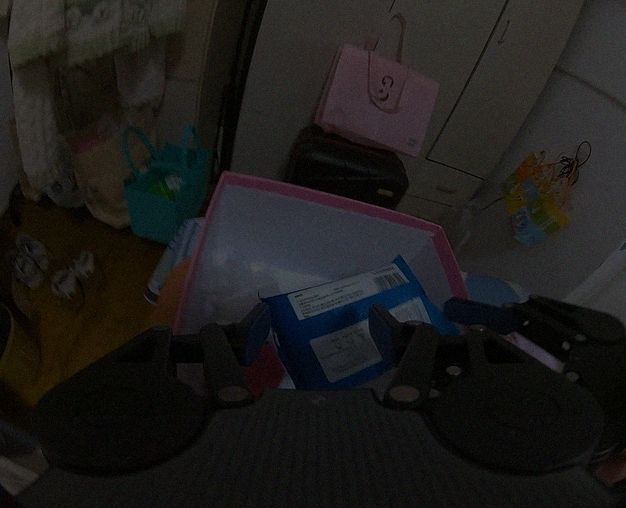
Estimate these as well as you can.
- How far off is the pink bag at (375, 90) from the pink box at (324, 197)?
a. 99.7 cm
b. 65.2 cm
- b.
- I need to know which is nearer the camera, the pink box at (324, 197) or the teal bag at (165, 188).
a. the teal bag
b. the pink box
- b.
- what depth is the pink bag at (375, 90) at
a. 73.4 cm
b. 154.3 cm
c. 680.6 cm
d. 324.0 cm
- a.
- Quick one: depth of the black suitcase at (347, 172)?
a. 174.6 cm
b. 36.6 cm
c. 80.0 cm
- c.
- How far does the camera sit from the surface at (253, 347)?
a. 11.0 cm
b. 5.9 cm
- a.
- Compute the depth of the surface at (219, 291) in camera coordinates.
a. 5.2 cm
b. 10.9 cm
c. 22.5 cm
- c.
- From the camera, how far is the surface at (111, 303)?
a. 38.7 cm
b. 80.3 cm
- b.
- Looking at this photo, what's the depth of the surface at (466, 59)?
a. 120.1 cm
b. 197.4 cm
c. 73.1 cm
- c.
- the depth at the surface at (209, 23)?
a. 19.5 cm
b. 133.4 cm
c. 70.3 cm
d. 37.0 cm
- c.
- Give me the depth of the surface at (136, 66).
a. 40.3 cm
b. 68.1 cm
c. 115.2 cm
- b.
